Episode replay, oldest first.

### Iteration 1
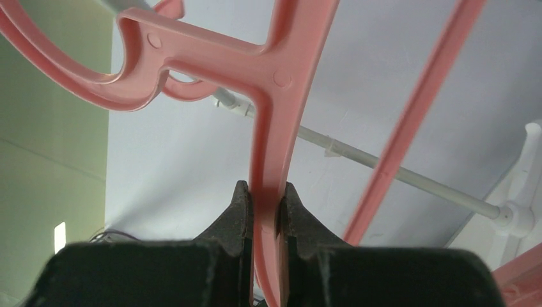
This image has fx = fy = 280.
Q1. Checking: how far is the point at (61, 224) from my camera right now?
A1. 122.0 centimeters

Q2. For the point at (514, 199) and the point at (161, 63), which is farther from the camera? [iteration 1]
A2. The point at (514, 199)

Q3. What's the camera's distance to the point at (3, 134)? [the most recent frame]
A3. 108.3 centimeters


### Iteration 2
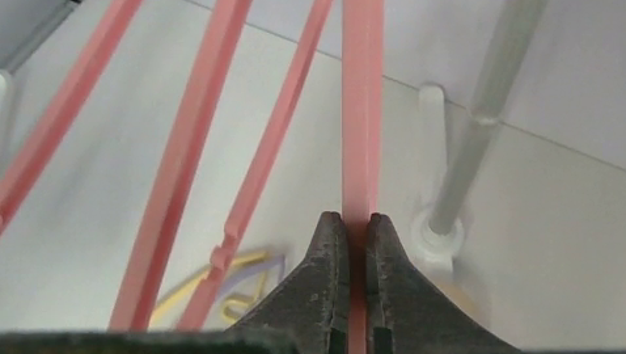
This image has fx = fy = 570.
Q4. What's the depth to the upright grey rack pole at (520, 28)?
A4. 28.8 centimeters

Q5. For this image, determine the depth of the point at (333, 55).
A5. 71.8 centimeters

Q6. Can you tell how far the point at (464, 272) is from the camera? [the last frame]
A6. 58.3 centimeters

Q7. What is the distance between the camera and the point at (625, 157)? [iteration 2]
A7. 60.6 centimeters

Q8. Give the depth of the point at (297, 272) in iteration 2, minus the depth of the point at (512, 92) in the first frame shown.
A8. -45.0 centimeters

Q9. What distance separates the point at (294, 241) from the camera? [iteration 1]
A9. 7.1 centimeters

